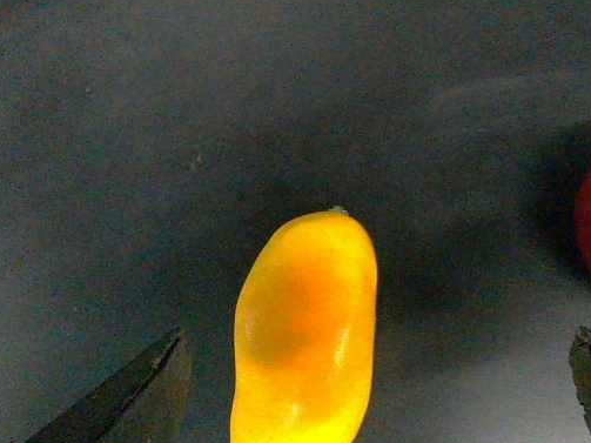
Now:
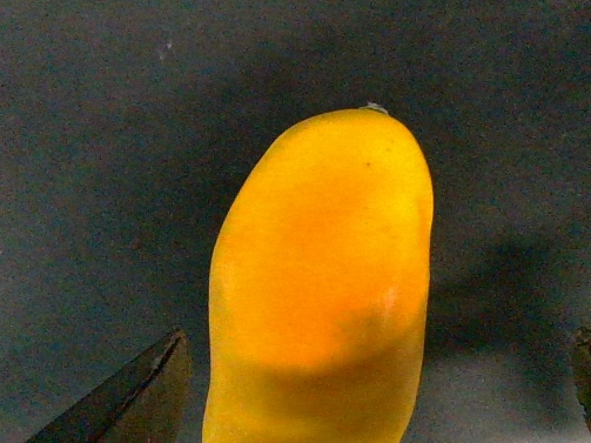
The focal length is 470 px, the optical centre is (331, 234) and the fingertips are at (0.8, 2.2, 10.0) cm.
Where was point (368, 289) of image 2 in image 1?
[334, 327]
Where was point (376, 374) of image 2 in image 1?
[340, 379]
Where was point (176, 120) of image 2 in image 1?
[204, 212]
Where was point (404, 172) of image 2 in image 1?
[355, 252]
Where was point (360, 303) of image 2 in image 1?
[328, 336]
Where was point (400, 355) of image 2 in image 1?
[354, 367]
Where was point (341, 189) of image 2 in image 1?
[314, 266]
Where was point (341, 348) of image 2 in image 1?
[318, 364]
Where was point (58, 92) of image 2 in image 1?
[117, 193]
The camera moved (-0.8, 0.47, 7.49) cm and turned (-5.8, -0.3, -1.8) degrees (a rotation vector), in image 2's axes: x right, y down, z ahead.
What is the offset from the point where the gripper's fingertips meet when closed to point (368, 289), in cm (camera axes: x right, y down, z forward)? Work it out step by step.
Same point in image 1: (334, 327)
Lens distortion: small
Without the rotation = (334, 327) rotated by (5.8, 0.3, 1.8) degrees = (334, 278)
Disparity in x = 334 − 368 = -34 px
Pixels from centre = 334 − 331 = 3 px
Depth = (focal length × move right − pixels from centre × move ahead) ÷ disparity = (470 × (-0.8) − 3 × 7.49) ÷ (-34) = (-376 − 22.47) ÷ (-34) = -398.47 ÷ (-34) = 11.7 cm
Right of the camera = (x − centre x) × depth ÷ focal length = (368 − 331) × 11.7 ÷ 470 = 0.9 cm
Down from the camera = (y − centre y) × depth ÷ focal length = (289 − 234) × 11.7 ÷ 470 = 1.4 cm
Offset = (right, down, depth) − fingertips = (0.9, 1.4, 11.7) − (0.8, 2.2, 10.0) = (0.1, -0.8, 1.7) cm
Between the fingers? no
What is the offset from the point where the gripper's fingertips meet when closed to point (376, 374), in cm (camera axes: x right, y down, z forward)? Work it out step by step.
Same point in image 1: (340, 379)
Lens distortion: small
Without the rotation = (340, 379) rotated by (5.8, 0.3, 1.8) degrees = (338, 329)
Disparity in y = 329 − 374 = -45 px
Pixels from centre = 329 − 234 = 95 px
Depth = (focal length × move down − pixels from centre × move ahead) ÷ disparity = (470 × 0.47 − 95 × 7.49) ÷ (-45) = (220.9 − 711.55) ÷ (-45) = -490.65 ÷ (-45) = 10.9 cm
Right of the camera = (x − centre x) × depth ÷ focal length = (376 − 331) × 10.9 ÷ 470 = 1.0 cm
Down from the camera = (y − centre y) × depth ÷ focal length = (374 − 234) × 10.9 ÷ 470 = 3.2 cm
Offset = (right, down, depth) − fingertips = (1.0, 3.2, 10.9) − (0.8, 2.2, 10.0) = (0.2, 1.0, 0.9) cm
Between the fingers? maybe
